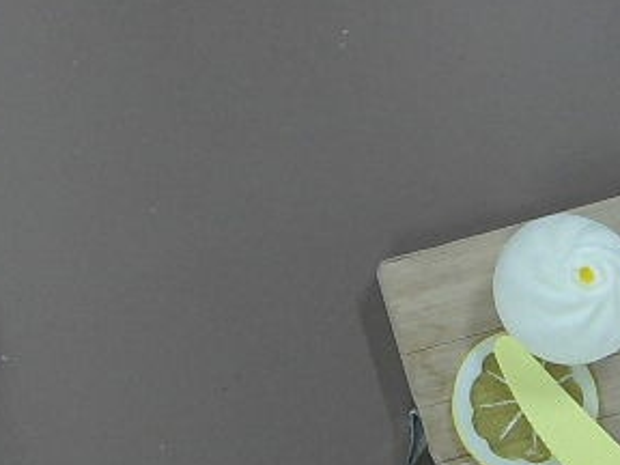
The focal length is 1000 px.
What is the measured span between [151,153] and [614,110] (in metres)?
0.212

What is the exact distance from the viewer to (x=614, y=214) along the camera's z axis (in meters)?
0.426

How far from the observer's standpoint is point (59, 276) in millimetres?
444

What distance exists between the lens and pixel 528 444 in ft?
1.316

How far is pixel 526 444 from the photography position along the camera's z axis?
401 millimetres

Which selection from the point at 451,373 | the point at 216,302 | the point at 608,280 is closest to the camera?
the point at 608,280

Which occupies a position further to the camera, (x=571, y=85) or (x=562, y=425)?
(x=571, y=85)

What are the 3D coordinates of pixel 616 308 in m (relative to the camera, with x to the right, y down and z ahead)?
(0.116, 0.029, 0.383)

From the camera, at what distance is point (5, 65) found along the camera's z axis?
46.8 centimetres

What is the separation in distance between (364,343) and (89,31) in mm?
195

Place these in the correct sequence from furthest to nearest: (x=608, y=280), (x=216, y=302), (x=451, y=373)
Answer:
1. (x=216, y=302)
2. (x=451, y=373)
3. (x=608, y=280)

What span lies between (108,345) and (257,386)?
6.7 cm

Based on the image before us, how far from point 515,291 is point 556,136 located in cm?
9.5

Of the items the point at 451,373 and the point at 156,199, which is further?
the point at 156,199

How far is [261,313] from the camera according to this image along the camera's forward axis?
0.437 metres

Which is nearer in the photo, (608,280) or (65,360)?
(608,280)

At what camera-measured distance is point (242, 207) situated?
1.471ft

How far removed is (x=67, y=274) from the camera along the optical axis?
0.444 m

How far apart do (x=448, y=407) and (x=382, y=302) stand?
0.178ft

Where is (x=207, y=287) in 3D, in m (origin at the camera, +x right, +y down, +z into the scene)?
(-0.045, 0.024, 0.441)

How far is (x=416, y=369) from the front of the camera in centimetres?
41.4

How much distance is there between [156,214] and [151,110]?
0.049 metres

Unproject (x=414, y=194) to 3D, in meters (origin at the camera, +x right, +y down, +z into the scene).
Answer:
(0.047, -0.017, 0.447)
